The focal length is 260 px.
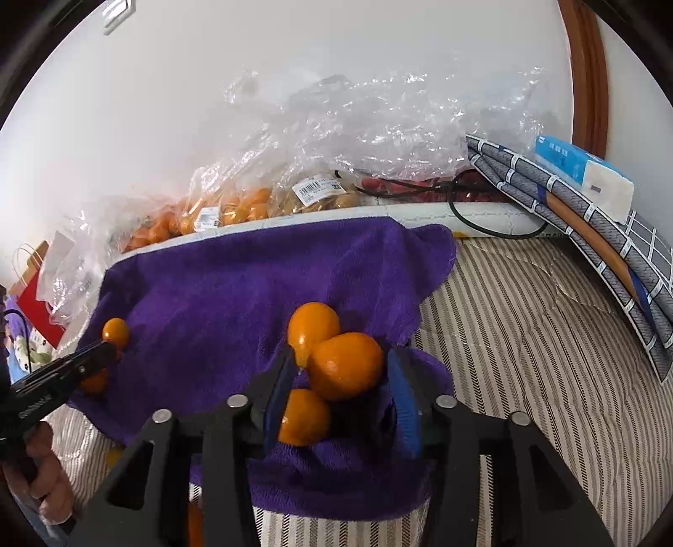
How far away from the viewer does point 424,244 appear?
0.202 meters

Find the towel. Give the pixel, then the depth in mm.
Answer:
(253, 286), 221 mm

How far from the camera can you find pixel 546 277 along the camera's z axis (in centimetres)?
17.8

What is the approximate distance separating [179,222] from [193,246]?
146 millimetres

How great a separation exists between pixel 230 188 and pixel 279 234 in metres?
0.165

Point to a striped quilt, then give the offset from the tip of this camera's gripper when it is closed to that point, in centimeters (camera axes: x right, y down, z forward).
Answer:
(526, 337), offset (12.9, 0.0, 1.7)

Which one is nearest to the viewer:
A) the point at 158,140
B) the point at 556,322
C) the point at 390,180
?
the point at 556,322

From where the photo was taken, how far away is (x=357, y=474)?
0.098m

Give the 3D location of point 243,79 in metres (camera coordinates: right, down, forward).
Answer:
(-0.142, -0.299, 0.267)

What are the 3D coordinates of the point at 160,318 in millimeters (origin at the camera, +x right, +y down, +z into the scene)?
(-183, 33, 215)

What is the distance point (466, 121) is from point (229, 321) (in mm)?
339

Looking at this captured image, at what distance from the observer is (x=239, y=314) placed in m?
0.200

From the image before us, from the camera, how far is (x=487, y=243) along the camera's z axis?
8.73 inches

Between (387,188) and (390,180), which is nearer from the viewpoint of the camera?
(390,180)

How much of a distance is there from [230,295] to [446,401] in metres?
0.201

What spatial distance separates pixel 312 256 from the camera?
22.4 centimetres

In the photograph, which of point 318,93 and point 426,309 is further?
point 318,93

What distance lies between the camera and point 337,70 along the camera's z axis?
267 mm

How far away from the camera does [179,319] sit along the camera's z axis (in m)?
0.208
